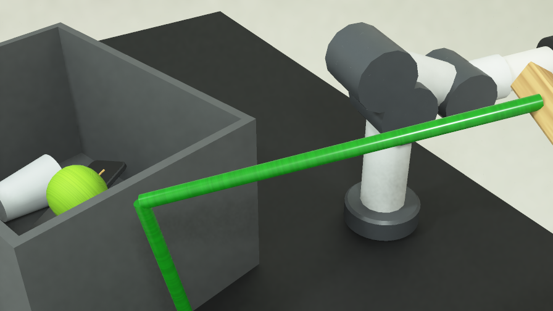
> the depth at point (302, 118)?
1222 mm from the camera.
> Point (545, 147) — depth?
Maybe 2689 mm.
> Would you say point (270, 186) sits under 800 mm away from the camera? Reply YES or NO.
NO
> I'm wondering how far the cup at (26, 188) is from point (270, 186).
roughly 345 mm
